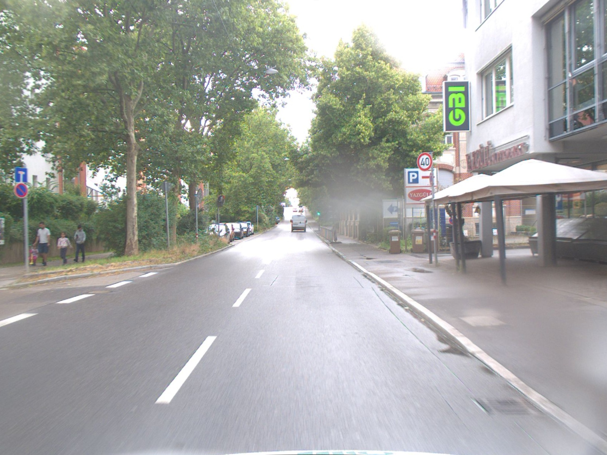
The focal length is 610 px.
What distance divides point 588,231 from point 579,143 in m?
3.16

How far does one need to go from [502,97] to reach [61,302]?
17.2 meters

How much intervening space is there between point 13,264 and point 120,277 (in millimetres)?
10734

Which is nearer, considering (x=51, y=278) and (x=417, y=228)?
(x=51, y=278)

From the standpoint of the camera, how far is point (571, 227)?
2010 cm

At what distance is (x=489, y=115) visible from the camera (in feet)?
74.0

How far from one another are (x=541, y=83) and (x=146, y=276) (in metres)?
12.0

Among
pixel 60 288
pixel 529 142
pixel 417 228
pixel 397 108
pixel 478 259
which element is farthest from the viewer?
pixel 397 108

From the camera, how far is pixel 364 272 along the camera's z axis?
19.2 m

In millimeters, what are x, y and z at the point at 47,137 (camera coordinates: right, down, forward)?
(-10149, -3419, 24501)

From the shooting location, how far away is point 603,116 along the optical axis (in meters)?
13.6

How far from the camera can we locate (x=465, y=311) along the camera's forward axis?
1005 centimetres

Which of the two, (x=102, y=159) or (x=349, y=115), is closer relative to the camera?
(x=102, y=159)

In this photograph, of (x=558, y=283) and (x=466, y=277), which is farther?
(x=466, y=277)

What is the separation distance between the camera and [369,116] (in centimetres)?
3854

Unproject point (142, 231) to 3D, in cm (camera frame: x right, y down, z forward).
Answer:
(-654, 16, 2501)

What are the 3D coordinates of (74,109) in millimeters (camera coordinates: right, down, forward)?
(-7574, -3721, 20393)

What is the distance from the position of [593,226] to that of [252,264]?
37.7 ft

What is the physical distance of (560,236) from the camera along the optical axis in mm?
16974

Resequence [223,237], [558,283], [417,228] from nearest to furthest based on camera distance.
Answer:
1. [558,283]
2. [417,228]
3. [223,237]

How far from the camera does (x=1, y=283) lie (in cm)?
1725

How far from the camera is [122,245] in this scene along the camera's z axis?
23929mm

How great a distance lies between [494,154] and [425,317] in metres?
11.3
